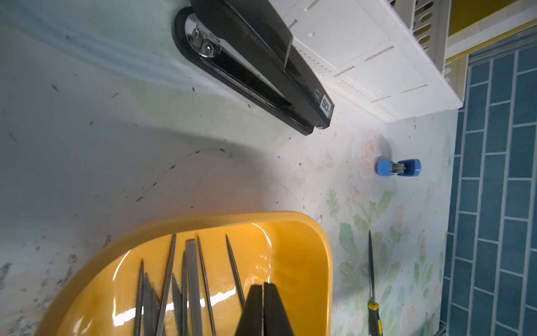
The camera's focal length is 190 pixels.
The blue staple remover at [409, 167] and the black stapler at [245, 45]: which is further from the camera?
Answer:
Between the blue staple remover at [409, 167] and the black stapler at [245, 45], the more distant from the lens is the blue staple remover.
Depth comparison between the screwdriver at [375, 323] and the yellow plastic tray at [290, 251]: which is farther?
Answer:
In this photo, of the screwdriver at [375, 323] and the yellow plastic tray at [290, 251], the more distant one is the screwdriver.
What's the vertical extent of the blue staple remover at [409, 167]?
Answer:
The blue staple remover at [409, 167] rises 5.1cm from the table.
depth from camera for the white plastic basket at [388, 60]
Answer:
The distance from the camera to the white plastic basket at [388, 60] is 17.9cm.
